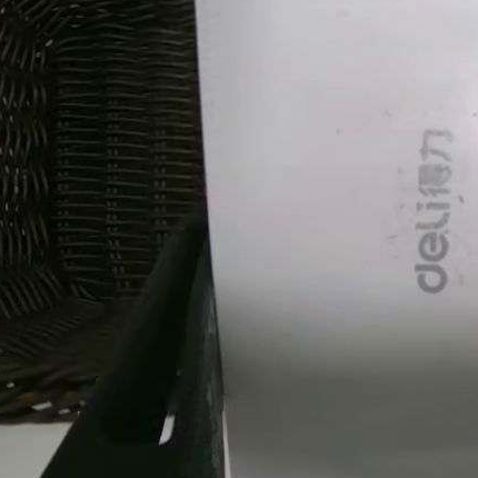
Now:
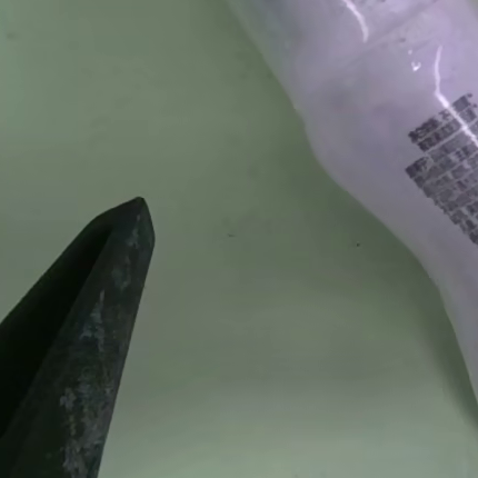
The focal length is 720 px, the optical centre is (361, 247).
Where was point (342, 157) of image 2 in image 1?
out of view
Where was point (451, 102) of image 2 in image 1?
out of view
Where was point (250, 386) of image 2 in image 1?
out of view
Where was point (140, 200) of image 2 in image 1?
out of view
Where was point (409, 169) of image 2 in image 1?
out of view
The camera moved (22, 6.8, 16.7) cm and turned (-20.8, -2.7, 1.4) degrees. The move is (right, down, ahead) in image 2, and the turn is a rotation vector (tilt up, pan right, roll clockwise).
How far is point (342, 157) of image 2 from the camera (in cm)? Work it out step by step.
In image 1: out of view, so can't triangulate
Estimated depth ≈ 13.0 cm
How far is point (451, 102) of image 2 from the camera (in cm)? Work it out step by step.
In image 1: out of view, so can't triangulate
Estimated depth ≈ 12.2 cm
